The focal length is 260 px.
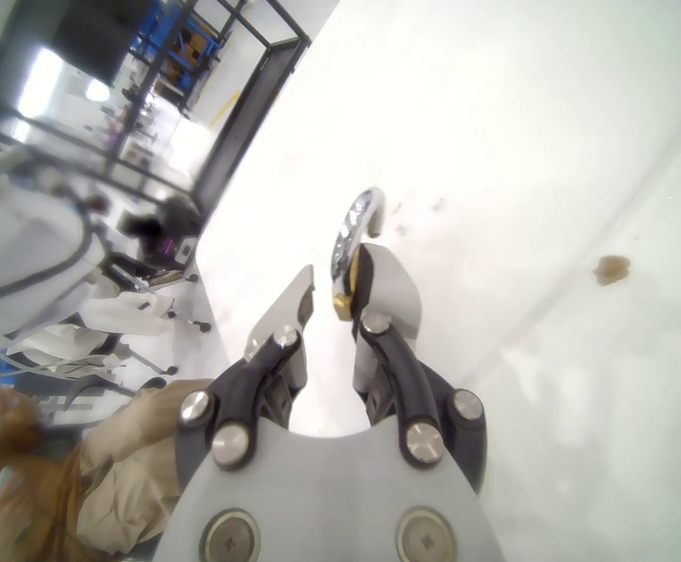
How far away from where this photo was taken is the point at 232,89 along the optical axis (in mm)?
2459

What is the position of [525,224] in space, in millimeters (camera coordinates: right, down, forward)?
(94, -23, 129)

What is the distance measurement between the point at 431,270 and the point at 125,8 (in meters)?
4.232

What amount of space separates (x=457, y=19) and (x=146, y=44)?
4.386m

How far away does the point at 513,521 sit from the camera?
0.101 meters

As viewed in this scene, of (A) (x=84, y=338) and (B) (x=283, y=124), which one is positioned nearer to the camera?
(B) (x=283, y=124)

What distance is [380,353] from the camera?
74 mm

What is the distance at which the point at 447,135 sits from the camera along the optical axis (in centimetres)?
17.1

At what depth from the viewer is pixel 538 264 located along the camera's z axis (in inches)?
4.77

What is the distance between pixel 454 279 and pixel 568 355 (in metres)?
0.060

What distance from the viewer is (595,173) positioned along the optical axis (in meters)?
0.114

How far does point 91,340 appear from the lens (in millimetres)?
1104

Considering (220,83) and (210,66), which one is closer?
(220,83)

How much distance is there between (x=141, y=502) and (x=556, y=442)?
28.08 inches

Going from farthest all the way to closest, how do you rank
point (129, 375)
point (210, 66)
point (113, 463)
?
point (210, 66)
point (129, 375)
point (113, 463)

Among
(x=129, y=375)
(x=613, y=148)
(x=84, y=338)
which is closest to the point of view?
(x=613, y=148)

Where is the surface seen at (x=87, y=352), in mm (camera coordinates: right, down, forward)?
(-1148, 379, 1081)

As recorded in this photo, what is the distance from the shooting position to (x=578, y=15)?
0.132 meters

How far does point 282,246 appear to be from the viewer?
25.7cm

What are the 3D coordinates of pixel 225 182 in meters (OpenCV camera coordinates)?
(-0.420, -0.317, 0.926)

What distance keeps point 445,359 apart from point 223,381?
0.112 meters

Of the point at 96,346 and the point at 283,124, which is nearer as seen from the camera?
the point at 283,124

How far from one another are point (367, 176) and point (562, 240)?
5.44 inches
